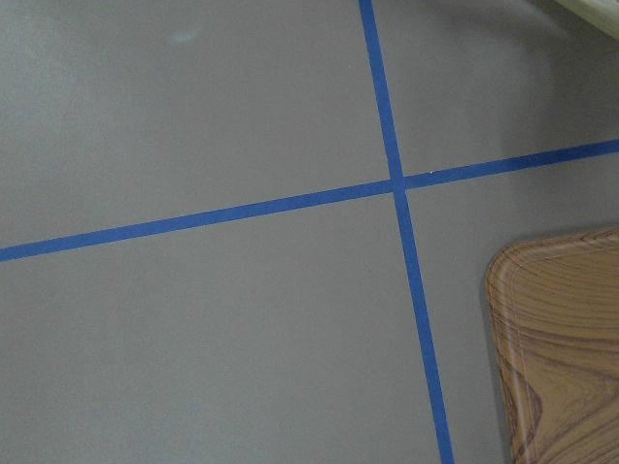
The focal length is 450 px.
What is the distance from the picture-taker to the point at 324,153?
34.9cm

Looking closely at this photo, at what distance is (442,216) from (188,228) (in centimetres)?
19.7

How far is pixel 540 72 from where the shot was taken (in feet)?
1.142

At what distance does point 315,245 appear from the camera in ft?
1.144

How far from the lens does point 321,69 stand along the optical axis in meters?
0.349

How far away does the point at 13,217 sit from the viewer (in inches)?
13.78

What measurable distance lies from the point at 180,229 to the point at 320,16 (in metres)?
0.197

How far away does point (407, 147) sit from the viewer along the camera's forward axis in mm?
349

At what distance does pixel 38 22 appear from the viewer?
1.151 feet

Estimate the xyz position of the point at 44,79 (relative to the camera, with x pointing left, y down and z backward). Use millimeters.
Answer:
(207, -119, -350)

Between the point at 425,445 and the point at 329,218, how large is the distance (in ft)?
0.624

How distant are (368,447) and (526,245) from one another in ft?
0.643

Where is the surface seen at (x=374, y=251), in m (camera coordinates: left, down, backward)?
(-0.050, 0.015, -0.348)

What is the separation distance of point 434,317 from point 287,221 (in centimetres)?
13.6

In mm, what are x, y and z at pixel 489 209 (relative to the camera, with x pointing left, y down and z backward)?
(-139, -18, -348)

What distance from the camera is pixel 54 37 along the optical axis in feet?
1.150

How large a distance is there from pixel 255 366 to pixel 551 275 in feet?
0.763

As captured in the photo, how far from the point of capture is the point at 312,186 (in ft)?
1.144
